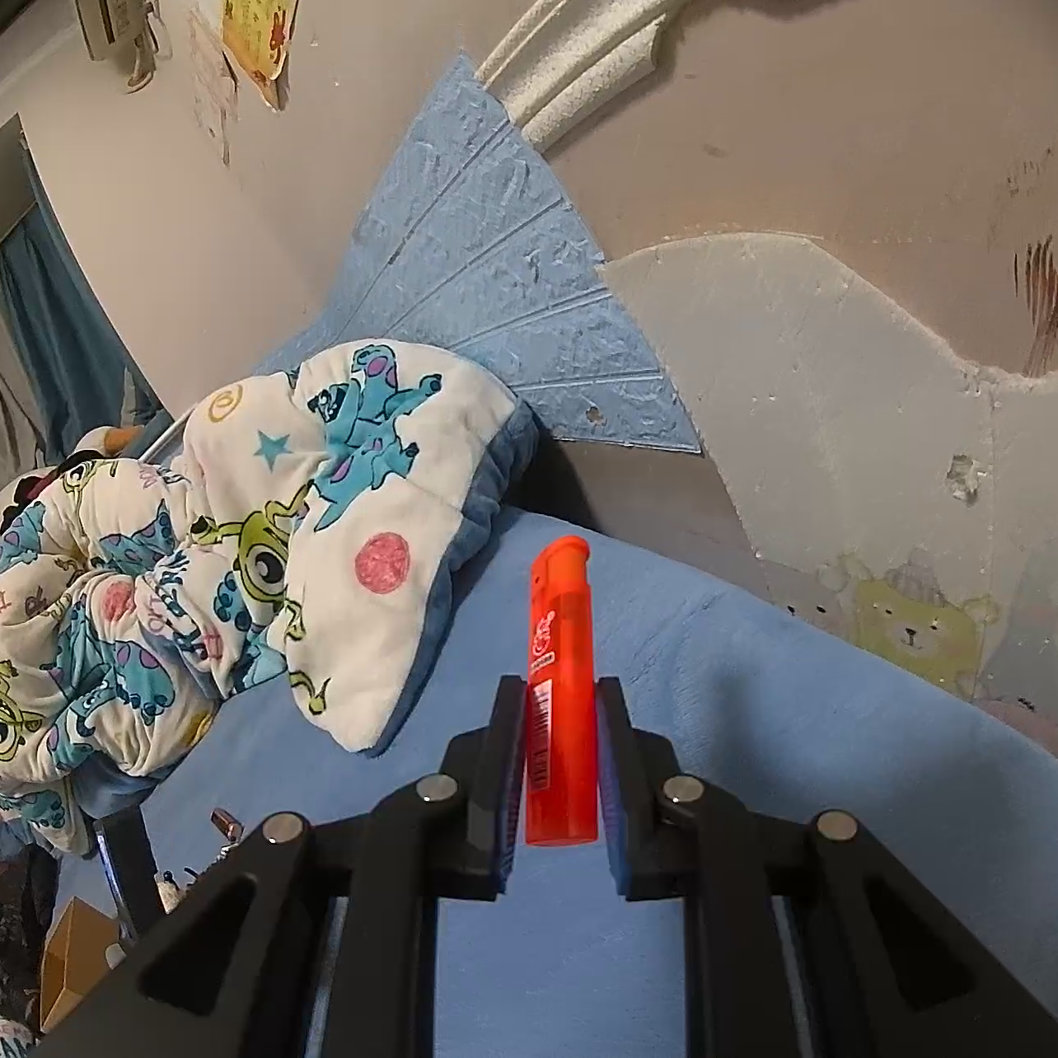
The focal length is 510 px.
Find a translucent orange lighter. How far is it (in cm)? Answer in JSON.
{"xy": [559, 647], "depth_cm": 12.2}
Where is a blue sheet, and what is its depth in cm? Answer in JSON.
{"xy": [814, 729], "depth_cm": 19.1}
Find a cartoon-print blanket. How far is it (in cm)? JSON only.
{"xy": [237, 564], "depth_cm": 61.6}
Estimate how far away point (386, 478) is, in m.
0.463
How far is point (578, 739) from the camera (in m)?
0.106
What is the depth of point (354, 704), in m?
0.353
